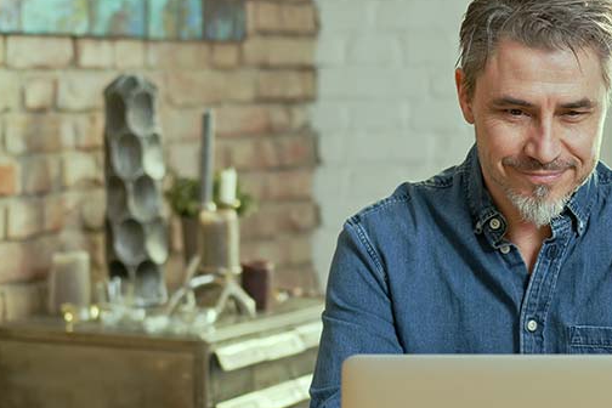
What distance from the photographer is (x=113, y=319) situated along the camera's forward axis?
3.02 m

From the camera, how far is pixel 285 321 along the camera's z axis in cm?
317

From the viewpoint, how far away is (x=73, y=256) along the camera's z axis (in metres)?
3.13

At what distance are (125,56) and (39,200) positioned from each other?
0.43 metres

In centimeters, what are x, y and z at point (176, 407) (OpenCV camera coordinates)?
(-25, 39, 289)

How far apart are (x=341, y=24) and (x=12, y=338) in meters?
1.53

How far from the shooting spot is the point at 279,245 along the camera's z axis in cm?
410

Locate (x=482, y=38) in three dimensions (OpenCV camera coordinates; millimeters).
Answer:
(220, -206, 1918)

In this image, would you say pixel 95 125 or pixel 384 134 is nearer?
pixel 95 125

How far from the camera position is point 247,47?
12.9 feet

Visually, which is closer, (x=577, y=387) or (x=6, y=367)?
(x=577, y=387)

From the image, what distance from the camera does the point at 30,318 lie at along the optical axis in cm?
316

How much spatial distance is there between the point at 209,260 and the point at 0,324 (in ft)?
1.48

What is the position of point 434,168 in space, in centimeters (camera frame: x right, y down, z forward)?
(34, -10, 409)

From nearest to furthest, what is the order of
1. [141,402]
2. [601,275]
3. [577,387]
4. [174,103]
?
[577,387], [601,275], [141,402], [174,103]

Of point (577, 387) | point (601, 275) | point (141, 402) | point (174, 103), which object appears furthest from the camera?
point (174, 103)

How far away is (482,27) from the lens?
1.92m

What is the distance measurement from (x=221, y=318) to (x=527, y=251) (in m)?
1.21

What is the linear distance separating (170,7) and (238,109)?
403mm

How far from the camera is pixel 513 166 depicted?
1909mm

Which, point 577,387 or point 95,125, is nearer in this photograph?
point 577,387

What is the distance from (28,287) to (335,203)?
1216mm

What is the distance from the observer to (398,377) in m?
1.33
